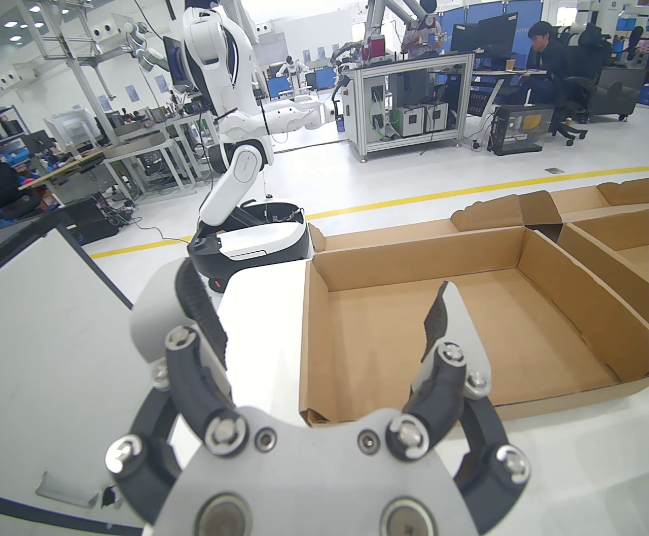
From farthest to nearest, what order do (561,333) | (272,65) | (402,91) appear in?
1. (272,65)
2. (402,91)
3. (561,333)

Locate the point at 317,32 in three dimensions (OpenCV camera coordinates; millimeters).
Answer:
(10, -4163, 3990)

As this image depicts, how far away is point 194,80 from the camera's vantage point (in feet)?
2.889

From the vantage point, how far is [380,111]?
8.827ft

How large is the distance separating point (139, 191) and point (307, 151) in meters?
2.593

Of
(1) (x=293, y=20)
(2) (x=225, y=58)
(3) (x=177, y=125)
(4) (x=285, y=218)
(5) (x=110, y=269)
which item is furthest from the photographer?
(1) (x=293, y=20)

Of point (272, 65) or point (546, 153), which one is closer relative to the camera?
point (546, 153)

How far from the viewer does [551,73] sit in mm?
2133

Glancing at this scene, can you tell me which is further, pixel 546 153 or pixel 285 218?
pixel 546 153

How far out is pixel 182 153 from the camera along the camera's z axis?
10.816 feet

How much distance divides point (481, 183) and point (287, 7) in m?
4.566

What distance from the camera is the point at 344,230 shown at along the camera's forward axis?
1.879m

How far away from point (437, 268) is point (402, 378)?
7.08 inches

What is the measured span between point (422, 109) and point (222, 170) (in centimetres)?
250.0

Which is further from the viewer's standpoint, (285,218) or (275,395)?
(285,218)

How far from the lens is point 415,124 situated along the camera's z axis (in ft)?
8.836

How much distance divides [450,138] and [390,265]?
3249 mm

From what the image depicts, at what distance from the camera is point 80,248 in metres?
0.429

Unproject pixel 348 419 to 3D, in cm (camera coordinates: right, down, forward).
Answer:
(3.3, 15.0, 24.2)

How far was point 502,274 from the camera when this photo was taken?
351 mm

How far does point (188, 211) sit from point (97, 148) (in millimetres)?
1797

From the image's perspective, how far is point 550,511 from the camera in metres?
0.157

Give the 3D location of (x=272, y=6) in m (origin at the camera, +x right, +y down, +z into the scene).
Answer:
(-0.756, -4.533, 3.836)
